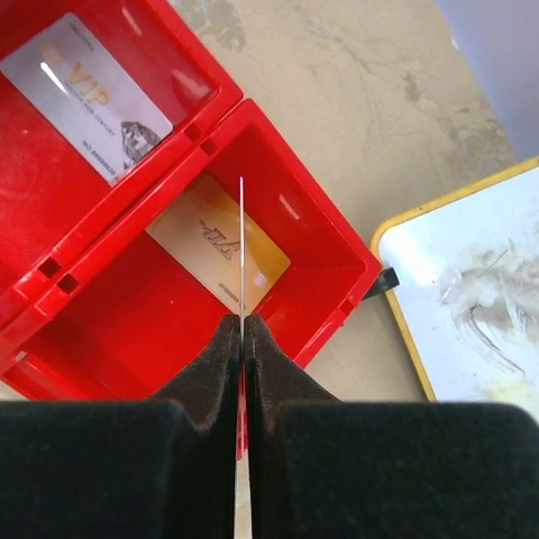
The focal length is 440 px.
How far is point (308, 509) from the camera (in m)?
0.030
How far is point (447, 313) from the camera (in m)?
0.310
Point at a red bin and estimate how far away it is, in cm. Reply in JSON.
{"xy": [310, 264], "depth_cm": 29.1}
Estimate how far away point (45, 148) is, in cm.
24.6
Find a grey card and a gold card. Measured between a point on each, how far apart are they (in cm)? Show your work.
Grey card: pixel (87, 99), depth ≈ 25.2 cm
Gold card: pixel (199, 236), depth ≈ 28.3 cm
Gap across the image ≈ 9.8 cm
Depth gap = 28.3 - 25.2 = 3.1 cm
Straight-line distance = √(gap across the image² + depth gap²) = √(9.8² + 3.1²) = 10.3 cm
